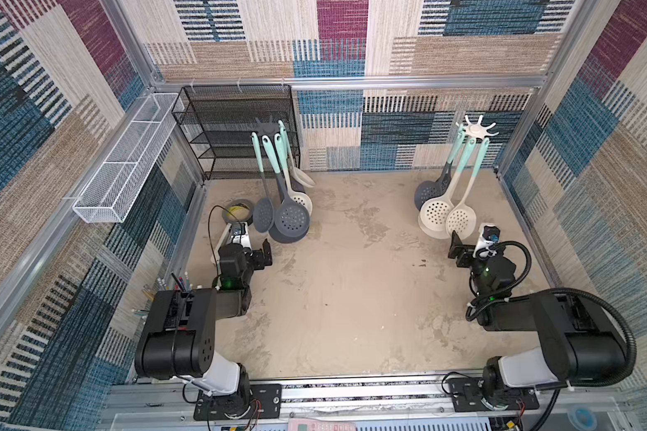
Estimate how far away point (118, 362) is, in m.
0.805
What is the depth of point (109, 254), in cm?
77.4
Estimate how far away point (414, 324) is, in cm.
86.5
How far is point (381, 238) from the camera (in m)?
1.037
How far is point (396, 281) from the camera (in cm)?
94.4
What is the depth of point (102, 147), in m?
0.752
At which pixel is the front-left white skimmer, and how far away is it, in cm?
(300, 201), 95.4 cm
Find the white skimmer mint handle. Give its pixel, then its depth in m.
(303, 178), 1.065 m
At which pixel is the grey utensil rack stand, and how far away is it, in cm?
(268, 128), 76.2 cm
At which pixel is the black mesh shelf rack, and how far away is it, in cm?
(219, 120), 108.2 cm
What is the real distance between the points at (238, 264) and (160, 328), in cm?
27.7
